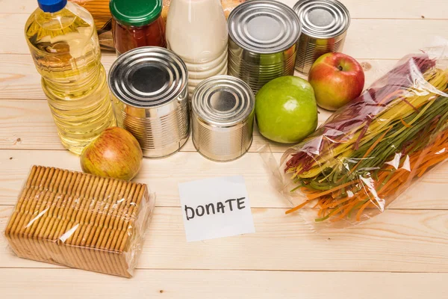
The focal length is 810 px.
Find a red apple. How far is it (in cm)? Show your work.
Pixel: (113, 155)
Edge pixels: (81, 158), (142, 152)
Span in pixels = √((142 − 81)² + (158 − 152)²) = 61 px
Real span ≈ 7.0 cm
Distance from the camera = focal length × real span ÷ span in pixels = 810 × 7.0 ÷ 61 = 93.0 cm
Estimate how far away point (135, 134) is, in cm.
96.1
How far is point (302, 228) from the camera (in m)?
0.94
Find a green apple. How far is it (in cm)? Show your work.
Pixel: (286, 110)
Edge pixels: (284, 143), (288, 75)
Span in pixels = √((288 − 284)² + (143 − 75)²) = 68 px
Real span ≈ 8.0 cm
Distance from the camera = focal length × real span ÷ span in pixels = 810 × 8.0 ÷ 68 = 95.3 cm
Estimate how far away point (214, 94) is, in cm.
96.1
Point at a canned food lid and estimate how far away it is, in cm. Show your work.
Pixel: (148, 77)
Edge pixels: (108, 80), (187, 73)
Span in pixels = √((187 − 108)² + (80 − 73)²) = 79 px
Real span ≈ 9.3 cm
Distance from the camera = focal length × real span ÷ span in pixels = 810 × 9.3 ÷ 79 = 95.4 cm
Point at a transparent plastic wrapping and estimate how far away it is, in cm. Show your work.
Pixel: (81, 221)
Edge pixels: (12, 214), (145, 227)
Span in pixels = √((145 − 12)² + (227 − 214)²) = 134 px
Real span ≈ 14.7 cm
Distance from the camera = focal length × real span ÷ span in pixels = 810 × 14.7 ÷ 134 = 88.9 cm
